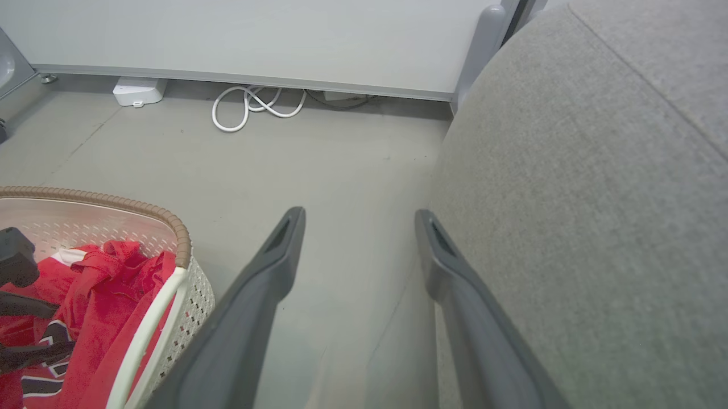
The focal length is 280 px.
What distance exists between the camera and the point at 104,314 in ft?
0.830

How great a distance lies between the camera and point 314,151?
21.93 inches

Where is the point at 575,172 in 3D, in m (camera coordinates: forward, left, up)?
(0.125, -0.098, 0.014)

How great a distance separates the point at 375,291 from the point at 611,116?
1.095 feet

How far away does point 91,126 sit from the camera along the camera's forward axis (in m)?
0.565

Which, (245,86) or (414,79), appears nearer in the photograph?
(414,79)

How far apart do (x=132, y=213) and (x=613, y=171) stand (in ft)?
1.233

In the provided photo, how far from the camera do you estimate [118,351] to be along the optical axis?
0.736 ft

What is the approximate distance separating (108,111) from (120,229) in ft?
1.580

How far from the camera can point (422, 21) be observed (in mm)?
470

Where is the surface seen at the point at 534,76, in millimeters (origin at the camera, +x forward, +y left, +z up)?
(173, -109, 80)

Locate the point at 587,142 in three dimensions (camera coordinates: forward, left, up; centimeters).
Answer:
(12.5, -10.4, 2.8)

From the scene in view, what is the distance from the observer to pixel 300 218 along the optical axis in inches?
3.88

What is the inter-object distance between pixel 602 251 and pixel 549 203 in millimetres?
35

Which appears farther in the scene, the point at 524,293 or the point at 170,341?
the point at 170,341

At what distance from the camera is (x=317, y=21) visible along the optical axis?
47.9 centimetres

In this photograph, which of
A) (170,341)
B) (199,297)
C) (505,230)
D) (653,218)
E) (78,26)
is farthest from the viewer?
(78,26)

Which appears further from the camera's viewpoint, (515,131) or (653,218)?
(515,131)

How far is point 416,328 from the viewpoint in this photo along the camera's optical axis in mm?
367

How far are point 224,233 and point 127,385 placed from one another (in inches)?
11.02

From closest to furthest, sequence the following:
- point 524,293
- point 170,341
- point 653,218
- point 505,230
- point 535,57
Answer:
1. point 653,218
2. point 524,293
3. point 505,230
4. point 535,57
5. point 170,341

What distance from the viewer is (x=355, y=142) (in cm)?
58.2

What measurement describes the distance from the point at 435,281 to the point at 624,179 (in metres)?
0.091
